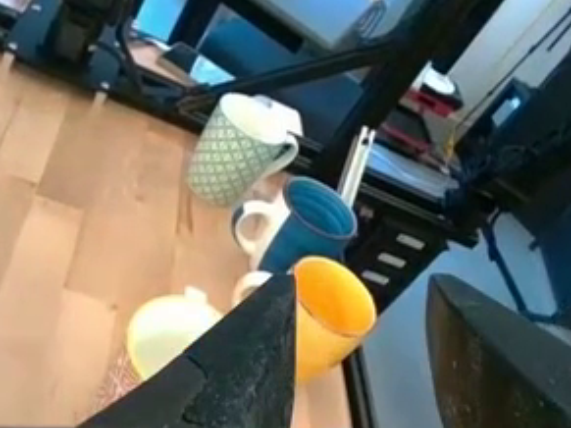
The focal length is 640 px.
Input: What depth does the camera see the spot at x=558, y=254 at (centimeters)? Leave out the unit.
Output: 333.0
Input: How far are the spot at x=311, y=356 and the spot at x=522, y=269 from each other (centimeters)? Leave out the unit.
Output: 288.1
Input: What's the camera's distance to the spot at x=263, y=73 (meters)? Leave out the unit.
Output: 0.819
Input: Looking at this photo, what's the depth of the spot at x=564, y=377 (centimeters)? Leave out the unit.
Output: 6.8
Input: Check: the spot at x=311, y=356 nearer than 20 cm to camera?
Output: No.
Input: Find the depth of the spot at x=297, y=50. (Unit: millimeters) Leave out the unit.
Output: 1194
